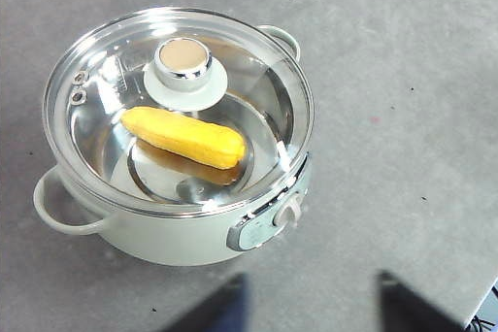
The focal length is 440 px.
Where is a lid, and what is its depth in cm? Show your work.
Pixel: (204, 65)
Opposite edges: (44, 112), (313, 112)
Span in the image = 313 − 44 = 269 px
Physical span ≈ 23.8 cm
Depth = focal length × physical span ÷ span in the image = 440 × 23.8 ÷ 269 = 38.9 cm
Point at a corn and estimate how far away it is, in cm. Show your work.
Pixel: (213, 145)
Opposite edges: (121, 116), (244, 154)
Span in the image = √((244 − 121)² + (154 − 116)²) = 129 px
Physical span ≈ 13.0 cm
Depth = focal length × physical span ÷ span in the image = 440 × 13.0 ÷ 129 = 44.3 cm
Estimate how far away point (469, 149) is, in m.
0.617
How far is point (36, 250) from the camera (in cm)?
46.2
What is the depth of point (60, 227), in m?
0.356
